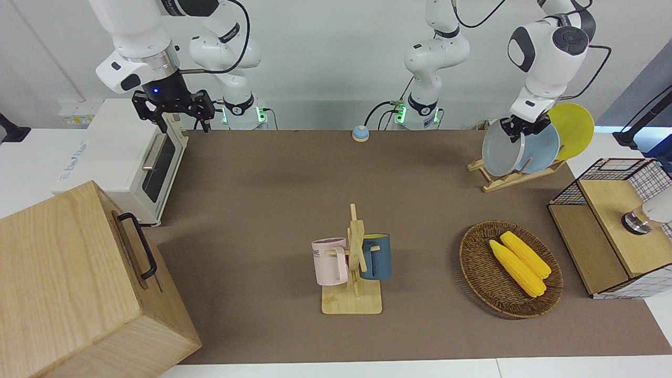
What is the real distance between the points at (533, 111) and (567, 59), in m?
0.131
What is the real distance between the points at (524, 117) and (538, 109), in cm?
3.3
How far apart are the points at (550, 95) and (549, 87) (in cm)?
2.3
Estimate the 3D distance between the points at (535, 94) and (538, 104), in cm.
2.4
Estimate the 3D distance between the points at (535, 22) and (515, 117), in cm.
23.3
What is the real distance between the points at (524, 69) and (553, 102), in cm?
10.5
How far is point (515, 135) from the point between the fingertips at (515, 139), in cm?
4.8
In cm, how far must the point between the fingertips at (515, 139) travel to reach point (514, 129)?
5.4
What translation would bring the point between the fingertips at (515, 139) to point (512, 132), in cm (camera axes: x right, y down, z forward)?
-3.2, -1.4, -4.4
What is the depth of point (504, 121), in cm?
89.2
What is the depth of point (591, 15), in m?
0.707
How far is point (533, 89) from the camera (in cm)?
75.0
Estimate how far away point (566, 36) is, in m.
0.651
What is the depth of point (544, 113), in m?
0.813
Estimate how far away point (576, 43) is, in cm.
64.4
